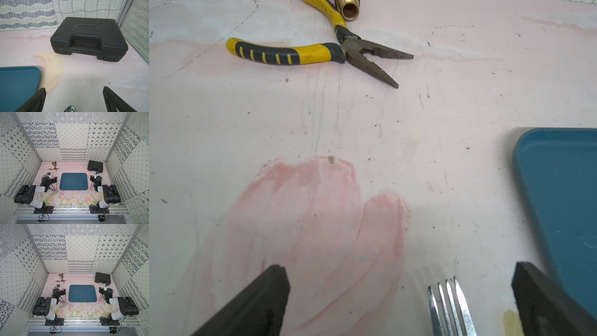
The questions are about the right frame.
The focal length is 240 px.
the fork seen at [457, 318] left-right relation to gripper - Right.
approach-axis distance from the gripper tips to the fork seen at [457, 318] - 1.4cm.
